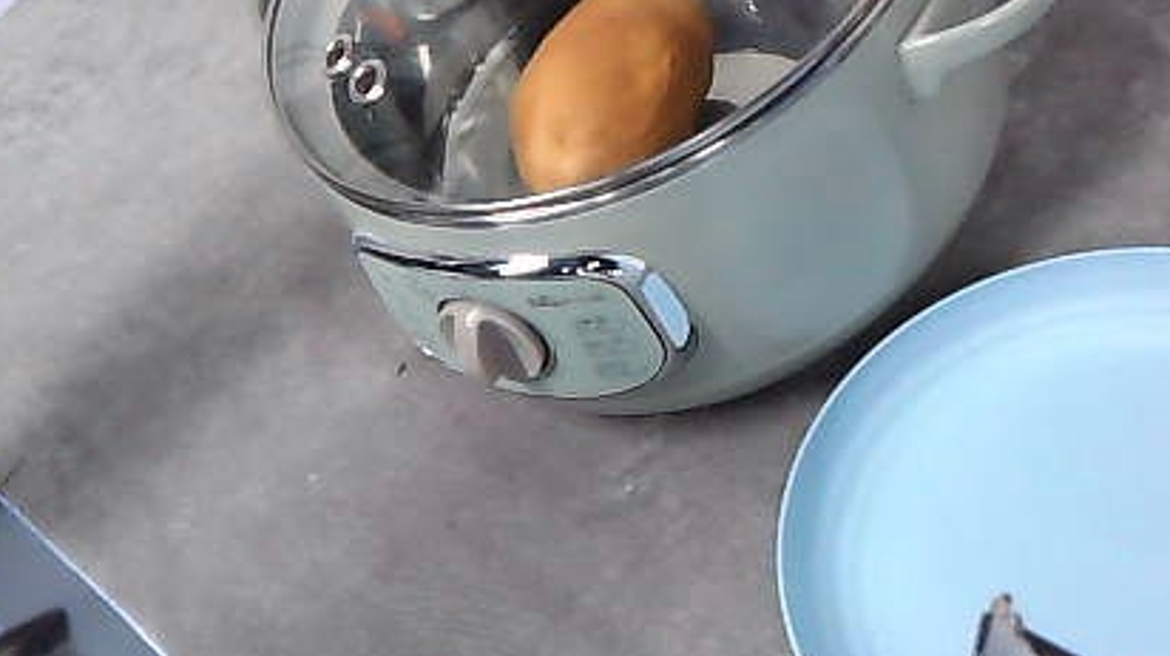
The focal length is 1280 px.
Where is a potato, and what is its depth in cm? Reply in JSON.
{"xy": [611, 89], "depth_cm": 44.1}
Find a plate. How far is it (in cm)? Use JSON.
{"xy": [1154, 444], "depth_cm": 40.1}
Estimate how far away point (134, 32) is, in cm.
77.7
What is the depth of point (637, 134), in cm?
44.4
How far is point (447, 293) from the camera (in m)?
0.418
